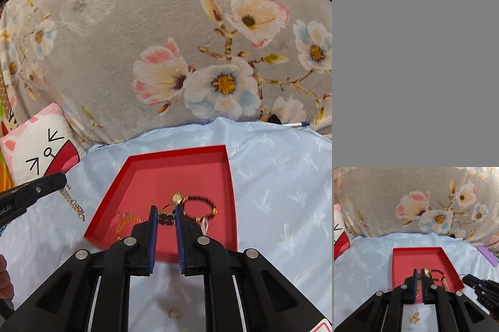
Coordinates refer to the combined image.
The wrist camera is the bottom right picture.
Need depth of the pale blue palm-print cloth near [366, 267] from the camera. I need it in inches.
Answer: around 11.7 in
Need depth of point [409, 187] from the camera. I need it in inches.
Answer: around 11.7 in
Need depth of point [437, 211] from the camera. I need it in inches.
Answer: around 16.1 in
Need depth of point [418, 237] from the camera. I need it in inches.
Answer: around 19.3 in
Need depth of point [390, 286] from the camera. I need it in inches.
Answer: around 10.1 in
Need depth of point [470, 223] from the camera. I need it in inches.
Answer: around 18.4 in
